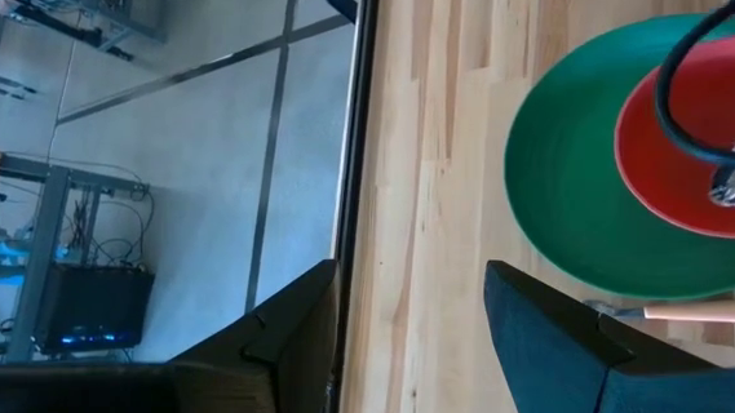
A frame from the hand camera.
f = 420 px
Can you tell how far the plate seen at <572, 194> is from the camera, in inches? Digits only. 16.1
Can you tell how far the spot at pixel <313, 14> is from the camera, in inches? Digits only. 90.3
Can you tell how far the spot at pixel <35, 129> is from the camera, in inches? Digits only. 171.7
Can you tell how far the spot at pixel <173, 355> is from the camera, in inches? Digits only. 103.1
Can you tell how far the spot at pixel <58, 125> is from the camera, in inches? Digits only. 181.0
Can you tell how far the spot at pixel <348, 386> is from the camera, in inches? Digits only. 22.0
